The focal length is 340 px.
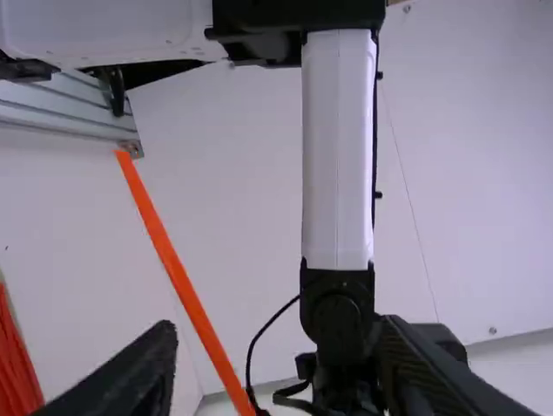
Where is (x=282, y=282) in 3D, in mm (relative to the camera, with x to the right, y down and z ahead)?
(14, 172, 795)

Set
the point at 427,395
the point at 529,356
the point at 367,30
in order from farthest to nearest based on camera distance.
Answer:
1. the point at 529,356
2. the point at 367,30
3. the point at 427,395

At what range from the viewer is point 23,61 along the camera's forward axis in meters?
0.301

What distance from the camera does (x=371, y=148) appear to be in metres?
0.255

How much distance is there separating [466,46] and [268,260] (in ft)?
2.030

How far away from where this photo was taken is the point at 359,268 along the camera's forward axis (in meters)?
0.255

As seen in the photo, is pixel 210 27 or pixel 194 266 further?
pixel 194 266

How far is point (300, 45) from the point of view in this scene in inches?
11.02

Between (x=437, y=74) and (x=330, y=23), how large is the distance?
580 mm

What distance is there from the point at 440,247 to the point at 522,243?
170 mm

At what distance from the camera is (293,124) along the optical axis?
0.755m

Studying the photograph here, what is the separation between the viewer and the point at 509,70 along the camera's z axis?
0.697 meters

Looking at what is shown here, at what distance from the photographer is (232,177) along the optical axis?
0.782m

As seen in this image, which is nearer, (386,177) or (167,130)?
(386,177)

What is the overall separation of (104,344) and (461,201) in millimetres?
748

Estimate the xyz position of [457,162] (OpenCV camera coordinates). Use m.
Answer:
(0.385, -0.096, 0.722)

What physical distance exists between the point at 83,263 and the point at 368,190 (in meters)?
0.518

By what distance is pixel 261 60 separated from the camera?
0.304 metres

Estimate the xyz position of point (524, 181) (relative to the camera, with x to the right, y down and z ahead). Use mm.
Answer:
(522, -55, 710)

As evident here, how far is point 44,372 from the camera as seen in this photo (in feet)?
1.485

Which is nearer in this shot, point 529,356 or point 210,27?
point 210,27

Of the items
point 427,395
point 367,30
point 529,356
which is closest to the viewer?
point 427,395

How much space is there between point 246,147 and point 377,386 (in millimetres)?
598
